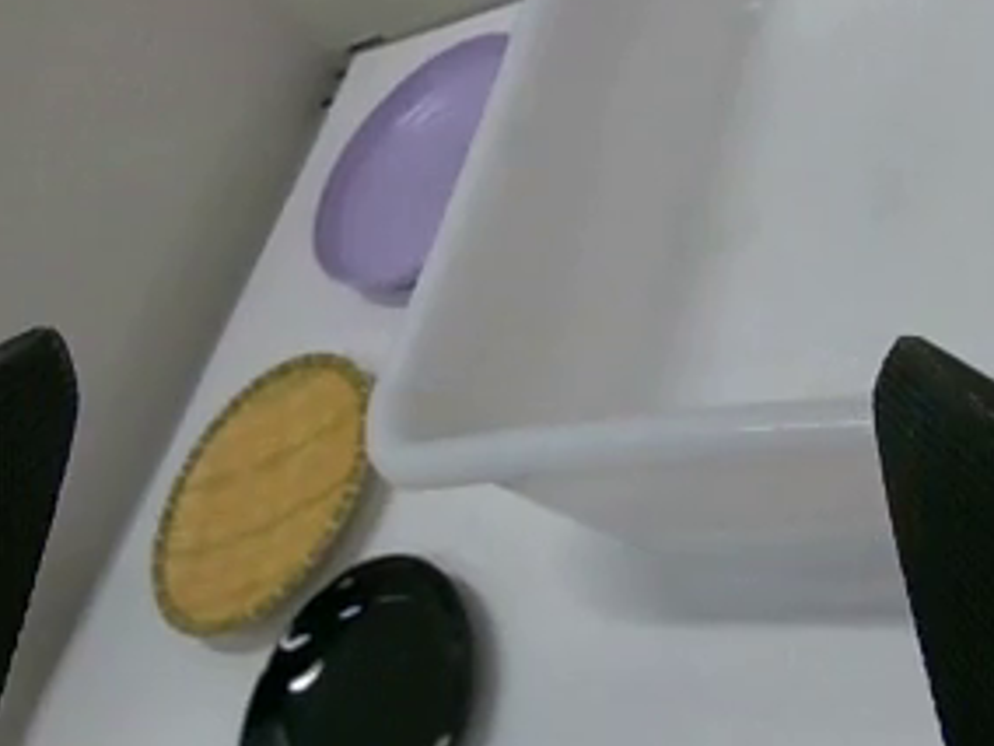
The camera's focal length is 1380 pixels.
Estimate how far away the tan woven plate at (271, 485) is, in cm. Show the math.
Actual size ≈ 17.4 cm
Edges: (185, 628), (345, 361)
Apparent size = sqrt((345 - 185)^2 + (628 - 361)^2) = 311 px
Depth = focal length * actual size / apparent size = 1380 * 17.4 / 311 = 77.2 cm
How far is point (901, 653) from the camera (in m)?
0.497
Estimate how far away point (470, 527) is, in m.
0.688
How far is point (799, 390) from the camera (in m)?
0.595
